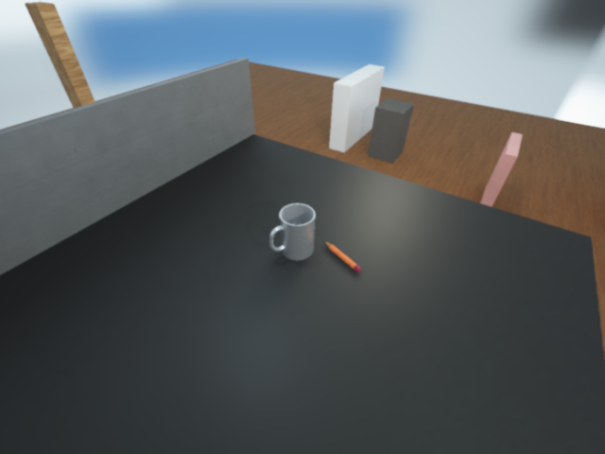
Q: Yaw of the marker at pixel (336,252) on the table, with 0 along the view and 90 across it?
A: approx. 39 deg
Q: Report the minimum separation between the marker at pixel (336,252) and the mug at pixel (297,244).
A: approx. 1.2 inches
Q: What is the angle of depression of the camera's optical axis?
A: approx. 41 deg
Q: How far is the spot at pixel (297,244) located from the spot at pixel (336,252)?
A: approx. 4.2 inches
